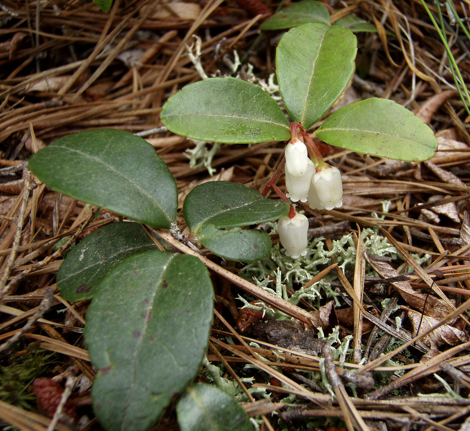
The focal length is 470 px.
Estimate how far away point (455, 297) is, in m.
0.097
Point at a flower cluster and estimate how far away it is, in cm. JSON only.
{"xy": [308, 190], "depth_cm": 9.6}
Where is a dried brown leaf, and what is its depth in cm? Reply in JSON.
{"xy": [410, 292], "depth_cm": 9.5}
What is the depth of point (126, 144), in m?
0.087
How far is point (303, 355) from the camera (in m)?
0.087
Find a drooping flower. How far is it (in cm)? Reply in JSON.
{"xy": [298, 171], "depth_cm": 8.7}
